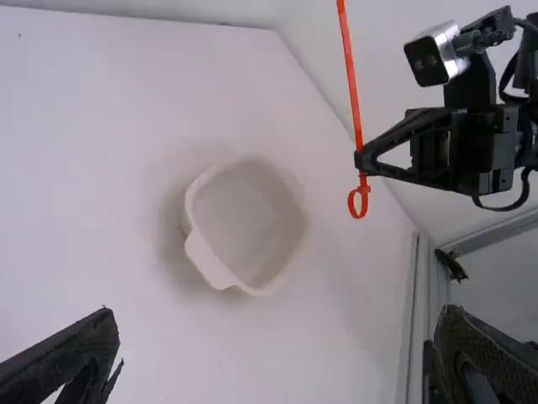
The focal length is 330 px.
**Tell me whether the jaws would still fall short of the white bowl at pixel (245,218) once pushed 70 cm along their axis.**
No

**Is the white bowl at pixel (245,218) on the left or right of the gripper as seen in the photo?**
left

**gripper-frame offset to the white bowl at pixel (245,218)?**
Left 4.0 cm, down 13.1 cm, forward 30.6 cm

